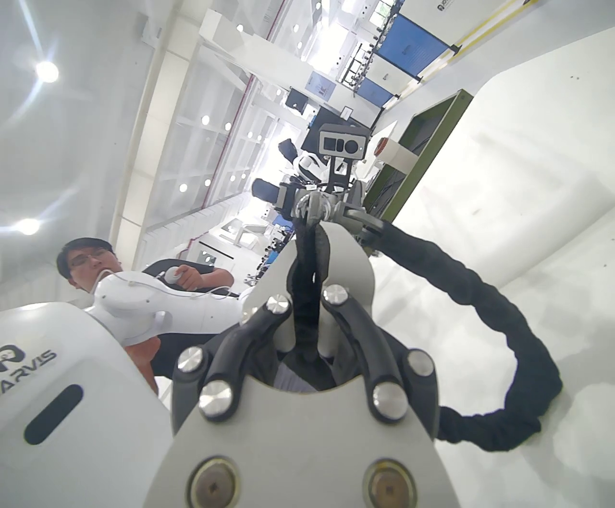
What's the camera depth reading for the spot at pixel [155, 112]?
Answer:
3.62 m
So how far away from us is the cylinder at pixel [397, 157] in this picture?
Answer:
0.80 m
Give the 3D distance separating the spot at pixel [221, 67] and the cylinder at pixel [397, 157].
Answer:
5.62 m
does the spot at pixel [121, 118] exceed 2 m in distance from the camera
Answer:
yes
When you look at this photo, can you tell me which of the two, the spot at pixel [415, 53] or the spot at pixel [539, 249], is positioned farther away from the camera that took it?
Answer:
the spot at pixel [415, 53]
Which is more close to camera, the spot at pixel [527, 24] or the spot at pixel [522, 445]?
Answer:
the spot at pixel [522, 445]
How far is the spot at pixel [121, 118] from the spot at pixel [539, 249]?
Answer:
4.78 m
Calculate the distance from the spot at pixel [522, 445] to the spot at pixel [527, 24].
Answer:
3.24 m
